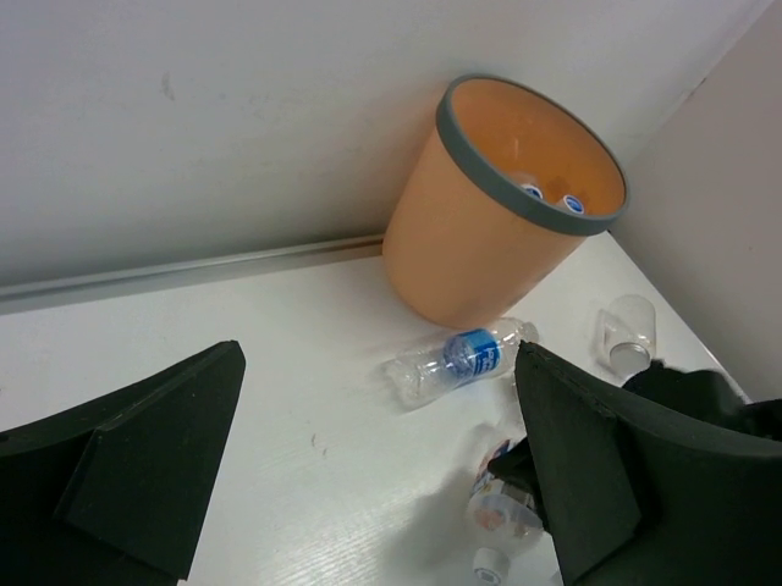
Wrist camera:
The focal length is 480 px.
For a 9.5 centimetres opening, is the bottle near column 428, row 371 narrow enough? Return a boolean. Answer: true
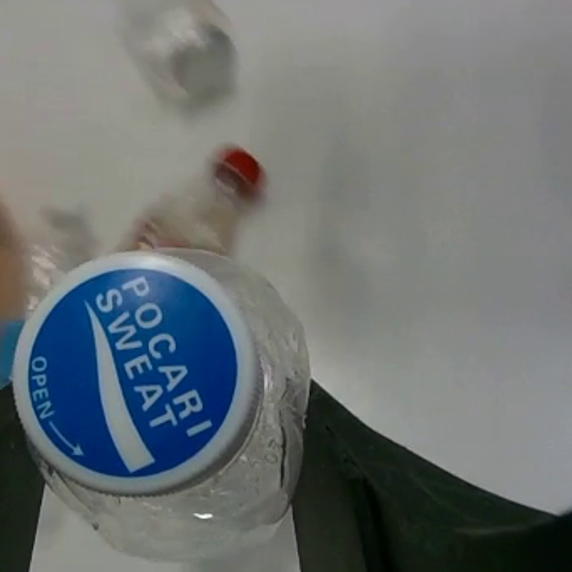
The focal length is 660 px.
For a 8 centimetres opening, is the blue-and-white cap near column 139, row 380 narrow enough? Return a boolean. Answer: true
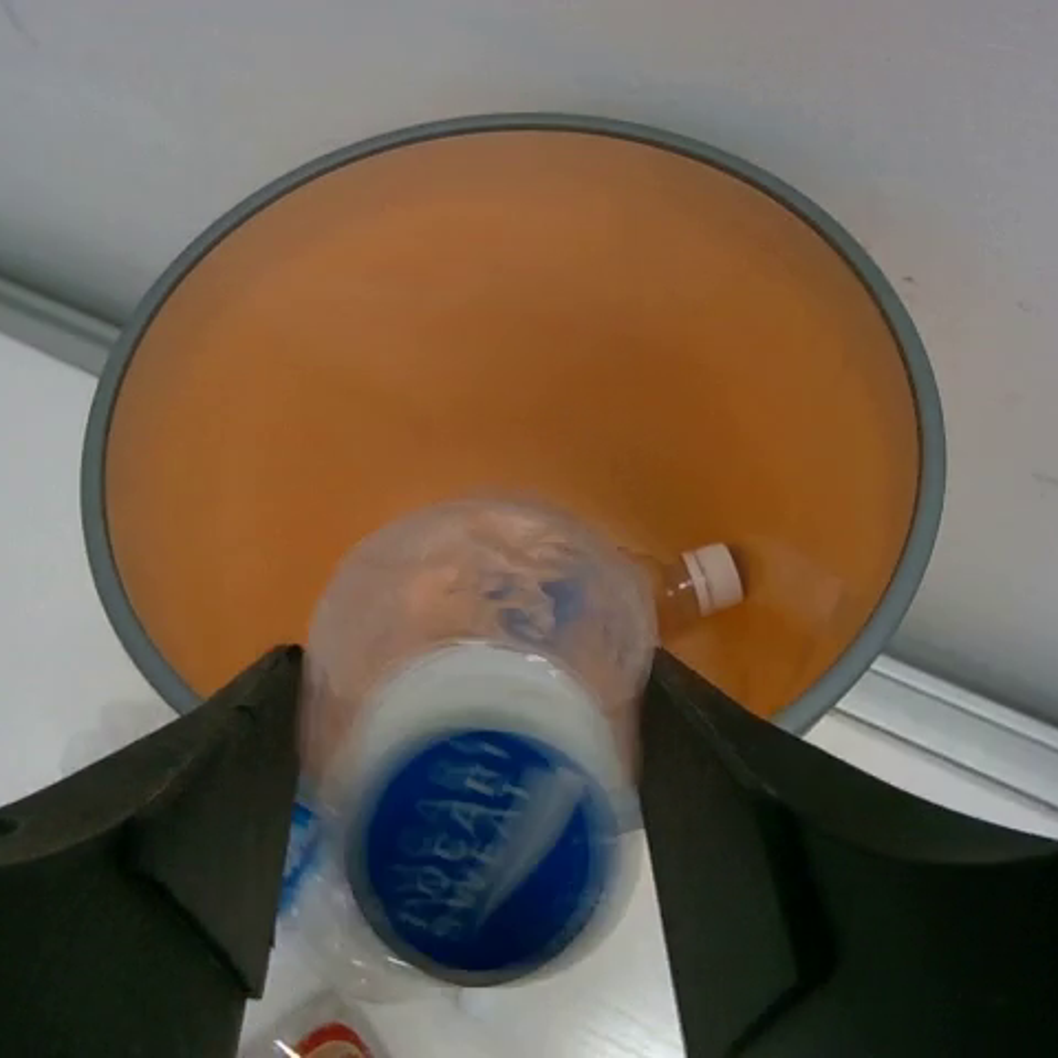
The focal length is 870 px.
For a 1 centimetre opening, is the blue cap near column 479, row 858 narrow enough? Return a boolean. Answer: false
